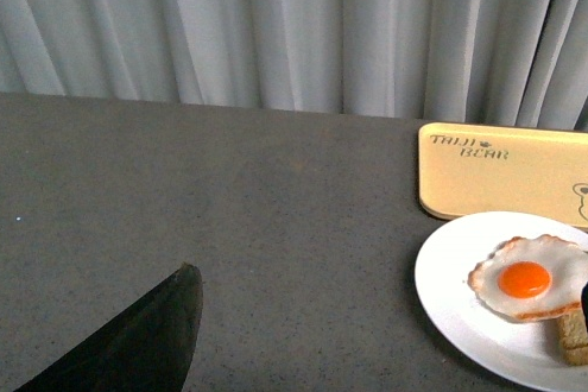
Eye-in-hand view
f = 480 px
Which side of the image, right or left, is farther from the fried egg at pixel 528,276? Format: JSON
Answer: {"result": "left"}
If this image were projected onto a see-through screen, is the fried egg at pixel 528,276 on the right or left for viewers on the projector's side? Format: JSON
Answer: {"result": "right"}
